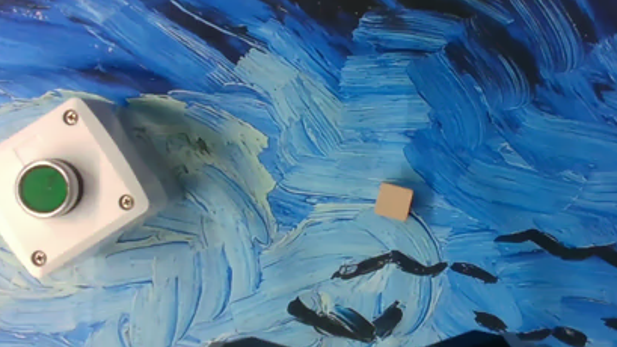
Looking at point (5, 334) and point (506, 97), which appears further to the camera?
point (5, 334)

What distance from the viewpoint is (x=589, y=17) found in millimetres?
397

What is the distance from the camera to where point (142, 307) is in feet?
1.386

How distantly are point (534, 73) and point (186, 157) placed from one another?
21.6 cm

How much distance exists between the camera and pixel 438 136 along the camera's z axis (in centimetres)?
40.6

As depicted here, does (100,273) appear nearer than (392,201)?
No

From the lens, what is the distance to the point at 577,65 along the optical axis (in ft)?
1.307

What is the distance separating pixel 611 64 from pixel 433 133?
0.116 m

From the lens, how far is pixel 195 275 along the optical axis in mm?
419

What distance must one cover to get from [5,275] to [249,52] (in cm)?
19.6

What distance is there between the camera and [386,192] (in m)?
0.395

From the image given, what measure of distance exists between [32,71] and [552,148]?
314 mm

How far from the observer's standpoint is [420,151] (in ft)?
1.334

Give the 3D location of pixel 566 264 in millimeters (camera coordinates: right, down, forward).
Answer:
(156, 56, 403)

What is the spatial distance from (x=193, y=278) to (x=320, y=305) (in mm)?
78

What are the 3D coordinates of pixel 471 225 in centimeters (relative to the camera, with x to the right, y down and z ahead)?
(9.8, 3.2, 40.6)

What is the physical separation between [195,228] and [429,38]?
0.595ft

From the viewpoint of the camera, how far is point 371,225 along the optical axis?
1.347 feet

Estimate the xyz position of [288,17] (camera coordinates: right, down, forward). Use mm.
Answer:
(-12, -94, 411)

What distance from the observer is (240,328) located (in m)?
0.418
